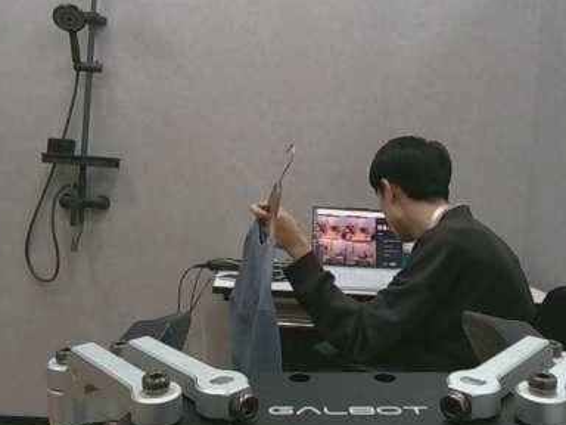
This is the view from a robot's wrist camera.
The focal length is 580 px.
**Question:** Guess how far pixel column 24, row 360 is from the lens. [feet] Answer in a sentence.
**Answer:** From where the picture was taken, pixel column 24, row 360 is about 7.8 ft away.

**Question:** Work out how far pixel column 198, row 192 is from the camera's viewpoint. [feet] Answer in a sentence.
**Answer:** Pixel column 198, row 192 sits 7.7 ft from the camera.

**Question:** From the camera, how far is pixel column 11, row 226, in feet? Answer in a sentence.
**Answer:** Measured from the camera, pixel column 11, row 226 is 7.6 ft away.

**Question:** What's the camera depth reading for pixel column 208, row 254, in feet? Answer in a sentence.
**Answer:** Pixel column 208, row 254 sits 7.8 ft from the camera.

